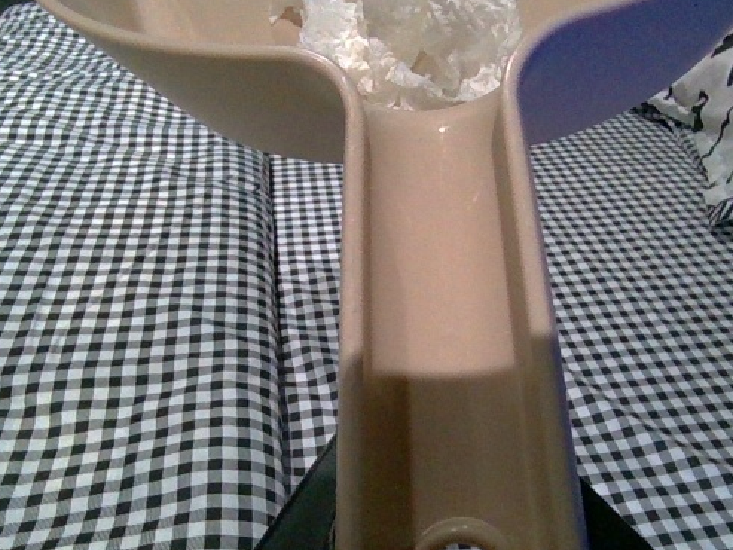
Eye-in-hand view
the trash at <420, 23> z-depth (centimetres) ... 15.8
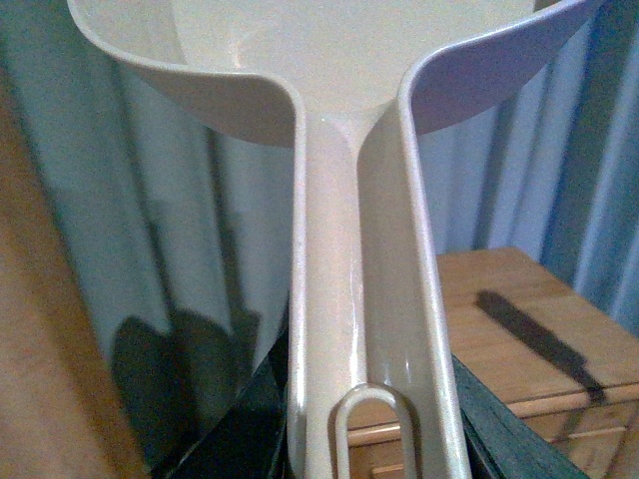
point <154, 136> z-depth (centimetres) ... 59.0
